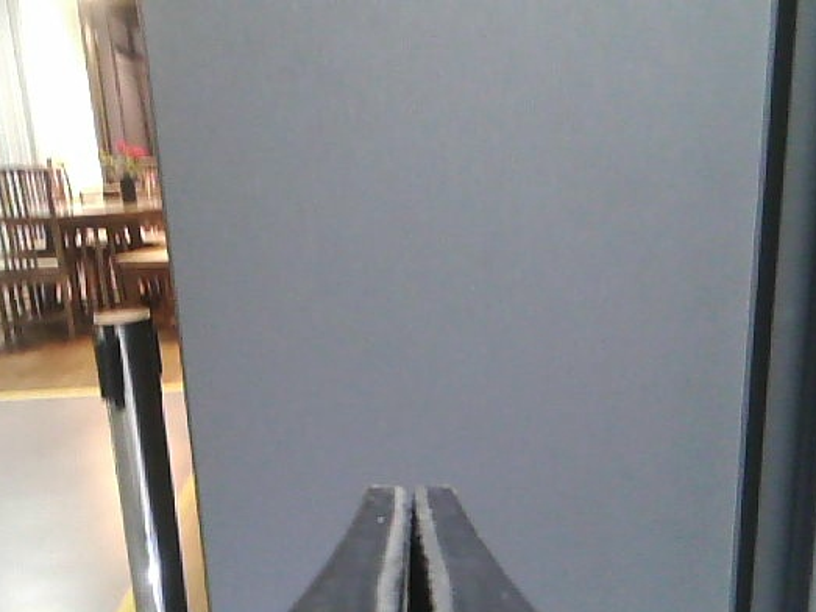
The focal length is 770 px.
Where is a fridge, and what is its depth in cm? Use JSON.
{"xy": [459, 281], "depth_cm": 51.9}
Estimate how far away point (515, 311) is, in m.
0.53
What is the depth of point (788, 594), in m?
0.56
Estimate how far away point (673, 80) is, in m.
0.47
